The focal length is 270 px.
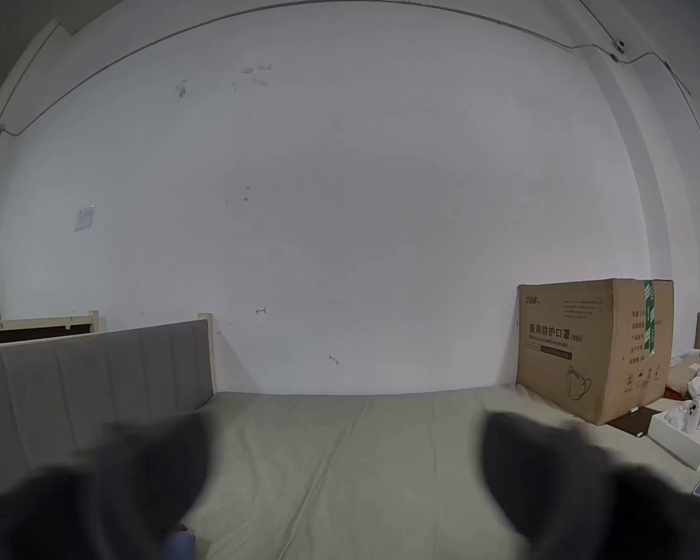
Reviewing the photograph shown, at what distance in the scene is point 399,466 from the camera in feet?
1.87

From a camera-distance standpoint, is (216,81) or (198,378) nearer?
(198,378)

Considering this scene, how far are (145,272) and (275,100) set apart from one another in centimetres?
118.0

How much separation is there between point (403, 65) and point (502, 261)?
1.25 meters

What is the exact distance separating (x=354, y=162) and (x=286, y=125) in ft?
1.40

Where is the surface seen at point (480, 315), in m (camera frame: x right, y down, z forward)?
(0.611, 0.159, 1.174)

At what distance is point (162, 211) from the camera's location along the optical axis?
122.9 cm

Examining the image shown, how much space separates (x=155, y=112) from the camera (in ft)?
4.22

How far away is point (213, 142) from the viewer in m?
1.25

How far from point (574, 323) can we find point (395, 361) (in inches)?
30.19

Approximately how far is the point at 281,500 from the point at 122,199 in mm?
1783

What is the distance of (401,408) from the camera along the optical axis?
96.6 centimetres

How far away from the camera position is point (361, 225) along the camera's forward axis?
1.20 m

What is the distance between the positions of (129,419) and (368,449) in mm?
700

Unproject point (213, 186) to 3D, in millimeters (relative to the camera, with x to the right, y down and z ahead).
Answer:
(-696, -489, 1232)

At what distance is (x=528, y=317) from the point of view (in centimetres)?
110.0

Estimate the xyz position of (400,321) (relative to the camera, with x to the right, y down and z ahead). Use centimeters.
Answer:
(22.2, 18.1, 117.5)

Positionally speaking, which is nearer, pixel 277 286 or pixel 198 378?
pixel 198 378

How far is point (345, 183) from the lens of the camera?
1.22 meters

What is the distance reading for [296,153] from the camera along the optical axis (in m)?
1.23
